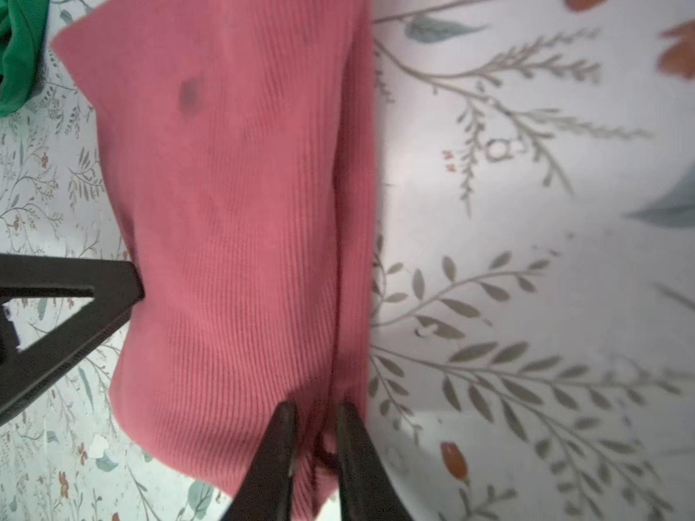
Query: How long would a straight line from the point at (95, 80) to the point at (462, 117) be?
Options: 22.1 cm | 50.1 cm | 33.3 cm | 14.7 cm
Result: 14.7 cm
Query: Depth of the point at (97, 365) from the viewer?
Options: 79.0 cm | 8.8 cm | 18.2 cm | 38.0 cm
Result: 18.2 cm
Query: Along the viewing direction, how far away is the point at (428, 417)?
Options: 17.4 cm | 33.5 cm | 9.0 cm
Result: 9.0 cm
